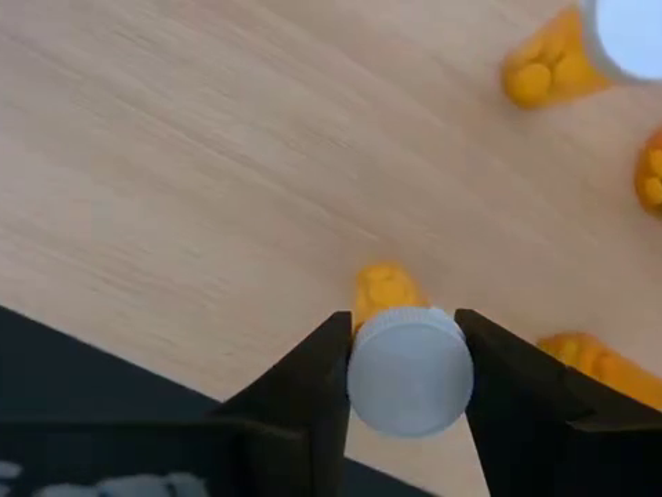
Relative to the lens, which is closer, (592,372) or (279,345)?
(592,372)

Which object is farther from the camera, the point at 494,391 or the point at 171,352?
the point at 171,352

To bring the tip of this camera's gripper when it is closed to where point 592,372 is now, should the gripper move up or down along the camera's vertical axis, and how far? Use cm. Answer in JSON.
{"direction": "down", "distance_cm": 2.1}

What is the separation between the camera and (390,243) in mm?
156

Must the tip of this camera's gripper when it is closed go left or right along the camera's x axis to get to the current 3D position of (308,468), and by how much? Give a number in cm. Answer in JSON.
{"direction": "left", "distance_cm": 2.1}

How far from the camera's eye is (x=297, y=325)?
0.534 feet

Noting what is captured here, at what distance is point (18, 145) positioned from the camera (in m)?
0.157

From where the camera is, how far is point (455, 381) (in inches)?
3.52

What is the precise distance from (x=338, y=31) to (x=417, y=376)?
113mm

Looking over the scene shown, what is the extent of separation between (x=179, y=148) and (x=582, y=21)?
0.123 metres

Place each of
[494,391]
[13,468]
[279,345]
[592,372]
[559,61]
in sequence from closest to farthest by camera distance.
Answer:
[13,468], [494,391], [559,61], [592,372], [279,345]

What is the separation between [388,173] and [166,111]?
3.05 inches

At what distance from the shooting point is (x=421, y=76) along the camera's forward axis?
0.481 ft

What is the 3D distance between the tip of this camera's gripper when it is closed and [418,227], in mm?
55

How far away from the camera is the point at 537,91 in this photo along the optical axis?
0.429ft

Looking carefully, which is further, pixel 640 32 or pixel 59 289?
pixel 59 289

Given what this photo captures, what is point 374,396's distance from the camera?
92mm

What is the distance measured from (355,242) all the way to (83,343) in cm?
11.3

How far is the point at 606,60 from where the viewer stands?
0.088m

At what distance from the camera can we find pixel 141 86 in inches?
5.98

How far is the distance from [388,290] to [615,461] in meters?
0.096

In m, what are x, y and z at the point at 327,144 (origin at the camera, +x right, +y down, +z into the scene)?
(-0.001, -0.035, 0.152)

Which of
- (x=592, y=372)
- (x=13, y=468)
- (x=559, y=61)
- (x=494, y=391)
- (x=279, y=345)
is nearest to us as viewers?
(x=13, y=468)

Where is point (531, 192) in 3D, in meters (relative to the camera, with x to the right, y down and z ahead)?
(0.070, -0.019, 0.151)

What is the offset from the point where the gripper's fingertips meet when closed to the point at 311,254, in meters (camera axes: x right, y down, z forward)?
(-0.024, -0.017, 0.050)

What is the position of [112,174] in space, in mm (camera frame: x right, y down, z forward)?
(-75, -25, 157)

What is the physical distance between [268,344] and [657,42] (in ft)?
0.464
